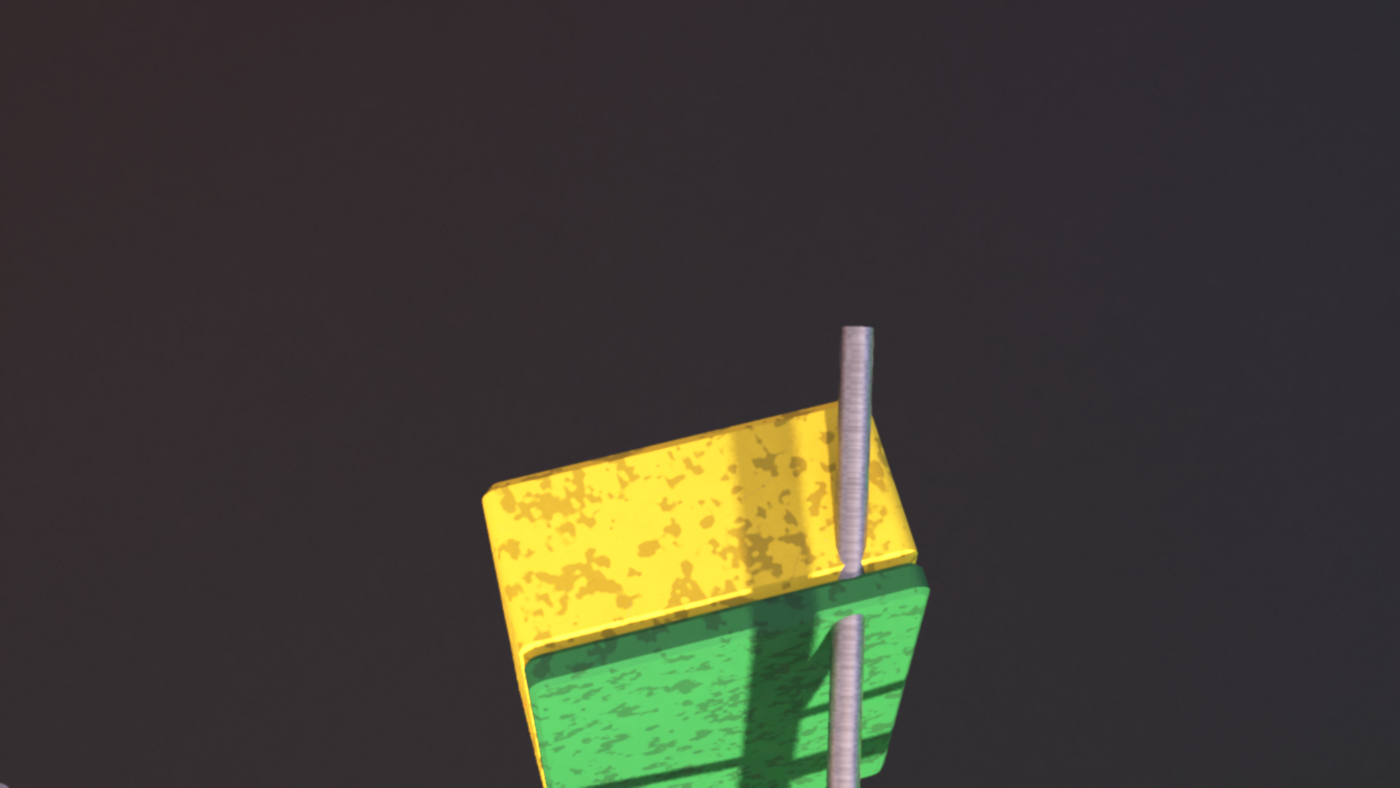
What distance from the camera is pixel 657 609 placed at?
389 millimetres

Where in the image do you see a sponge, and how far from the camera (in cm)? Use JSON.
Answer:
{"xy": [701, 608], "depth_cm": 39.1}

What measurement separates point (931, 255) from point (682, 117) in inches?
8.86

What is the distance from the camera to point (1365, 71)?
1.819 m

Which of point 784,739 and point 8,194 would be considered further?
point 8,194

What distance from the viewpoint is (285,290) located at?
1.718 metres

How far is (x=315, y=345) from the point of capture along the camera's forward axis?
1.698m

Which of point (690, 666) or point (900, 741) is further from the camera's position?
point (900, 741)

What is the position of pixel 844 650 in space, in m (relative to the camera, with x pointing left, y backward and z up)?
(-0.025, -0.392, -0.044)

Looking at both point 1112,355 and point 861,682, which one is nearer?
point 861,682

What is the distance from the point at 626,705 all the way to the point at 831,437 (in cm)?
5.9

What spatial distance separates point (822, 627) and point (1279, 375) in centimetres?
136.8

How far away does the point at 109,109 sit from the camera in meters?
1.787

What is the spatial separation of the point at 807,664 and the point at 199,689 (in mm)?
1235

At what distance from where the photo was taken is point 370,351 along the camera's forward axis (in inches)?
66.81

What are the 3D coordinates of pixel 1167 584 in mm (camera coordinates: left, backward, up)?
(-331, -1624, -135)

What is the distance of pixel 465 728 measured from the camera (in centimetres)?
157.1

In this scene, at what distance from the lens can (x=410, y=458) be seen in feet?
5.443
